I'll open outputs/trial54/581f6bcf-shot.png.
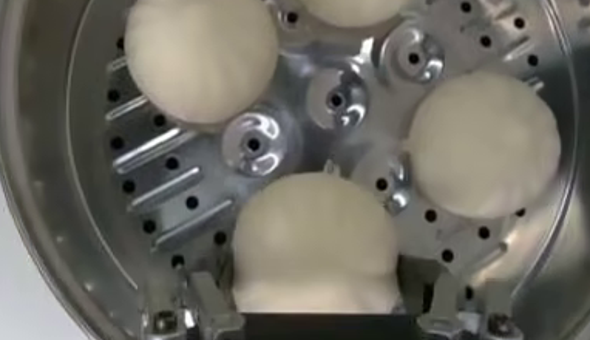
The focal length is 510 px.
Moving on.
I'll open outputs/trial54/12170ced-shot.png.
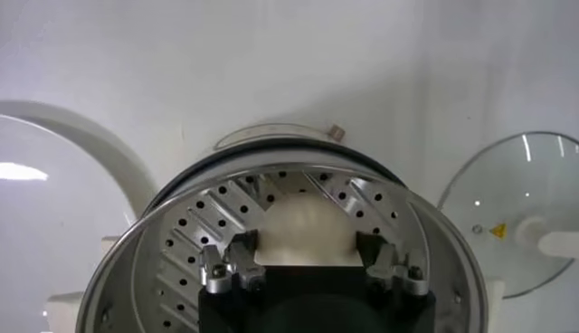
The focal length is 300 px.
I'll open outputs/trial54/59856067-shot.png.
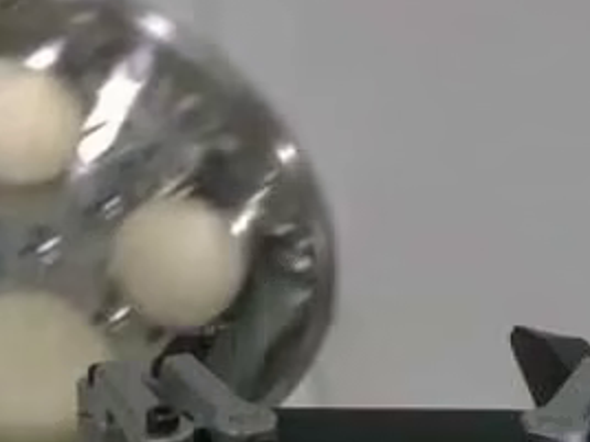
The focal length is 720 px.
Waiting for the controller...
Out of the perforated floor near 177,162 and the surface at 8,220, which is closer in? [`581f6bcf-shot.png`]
the perforated floor near 177,162

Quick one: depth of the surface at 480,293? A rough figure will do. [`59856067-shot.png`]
about 0.50 m

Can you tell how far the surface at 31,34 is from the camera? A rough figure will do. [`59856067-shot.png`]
about 0.47 m

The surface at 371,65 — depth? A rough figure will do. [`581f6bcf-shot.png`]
about 0.28 m

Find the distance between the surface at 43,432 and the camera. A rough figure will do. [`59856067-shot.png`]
about 0.33 m

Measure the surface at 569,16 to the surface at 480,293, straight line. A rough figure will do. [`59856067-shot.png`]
about 0.20 m

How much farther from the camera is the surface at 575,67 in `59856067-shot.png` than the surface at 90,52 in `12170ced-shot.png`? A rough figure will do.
0.10 m

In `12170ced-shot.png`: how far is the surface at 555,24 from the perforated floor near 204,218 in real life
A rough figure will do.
about 0.52 m

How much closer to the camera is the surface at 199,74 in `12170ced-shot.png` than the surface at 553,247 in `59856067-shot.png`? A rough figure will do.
0.09 m

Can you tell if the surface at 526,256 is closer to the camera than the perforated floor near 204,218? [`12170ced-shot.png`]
no

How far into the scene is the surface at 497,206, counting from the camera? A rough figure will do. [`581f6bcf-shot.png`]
about 0.25 m

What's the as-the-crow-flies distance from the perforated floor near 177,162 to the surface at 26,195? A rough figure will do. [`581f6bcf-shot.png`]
about 0.09 m

